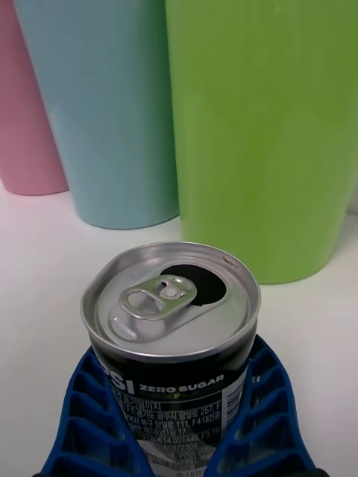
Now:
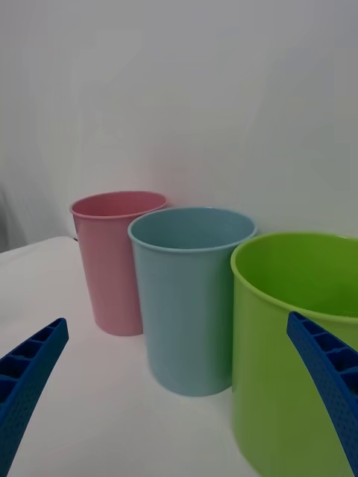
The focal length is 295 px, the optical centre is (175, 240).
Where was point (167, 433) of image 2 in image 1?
[105, 265]
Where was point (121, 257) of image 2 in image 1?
[14, 68]
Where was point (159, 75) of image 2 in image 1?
out of view
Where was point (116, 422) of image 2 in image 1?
[37, 267]
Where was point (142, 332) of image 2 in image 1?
[66, 189]
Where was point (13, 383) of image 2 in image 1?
on the gripper
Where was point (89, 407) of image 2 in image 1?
[0, 260]
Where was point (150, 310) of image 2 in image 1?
[58, 109]
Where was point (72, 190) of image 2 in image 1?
out of view
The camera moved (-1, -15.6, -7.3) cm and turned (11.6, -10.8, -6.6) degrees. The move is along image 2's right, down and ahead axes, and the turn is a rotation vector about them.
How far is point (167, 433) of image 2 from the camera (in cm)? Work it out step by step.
In image 1: (105, 265)
Lens distortion: small
Corrected for the turn = (105, 265) rotated by (-11.6, 10.8, 6.6) degrees = (155, 320)
Shift in y = 320 - 433 = -113 px
Pixels from centre = 320 - 240 = 80 px
Depth = (focal length · move down - pixels from centre · move ahead) / shift = (295 · (-15.6) - 80 · (-7.3)) / (-113) = (-4602 - (-584)) / (-113) = -4018 / (-113) = 35.6 cm
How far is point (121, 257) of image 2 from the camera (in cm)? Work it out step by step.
In image 1: (14, 68)
Lens distortion: too large to triangulate
Depth ≈ 44.2 cm
